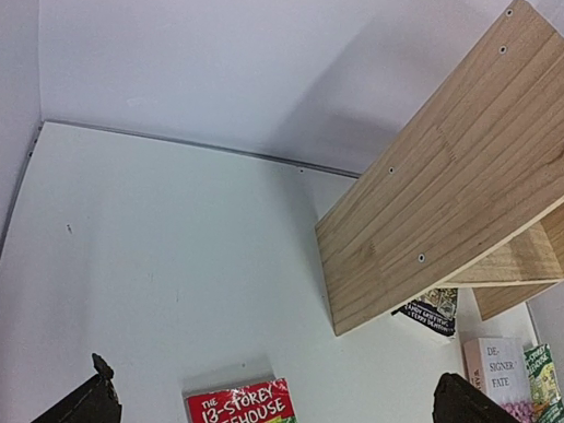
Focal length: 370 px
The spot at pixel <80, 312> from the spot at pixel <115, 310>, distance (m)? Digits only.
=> 0.046
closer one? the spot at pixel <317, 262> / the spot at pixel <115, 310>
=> spot at pixel <115, 310>
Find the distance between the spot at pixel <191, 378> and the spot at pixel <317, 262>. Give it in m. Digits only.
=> 0.280
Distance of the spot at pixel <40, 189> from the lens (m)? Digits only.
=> 0.470
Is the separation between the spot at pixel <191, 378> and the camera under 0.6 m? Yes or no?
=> yes
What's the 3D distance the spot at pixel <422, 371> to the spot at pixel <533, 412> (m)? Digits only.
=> 0.307
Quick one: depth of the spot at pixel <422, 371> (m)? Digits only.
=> 0.572
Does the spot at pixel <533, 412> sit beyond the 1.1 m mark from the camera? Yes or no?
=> no
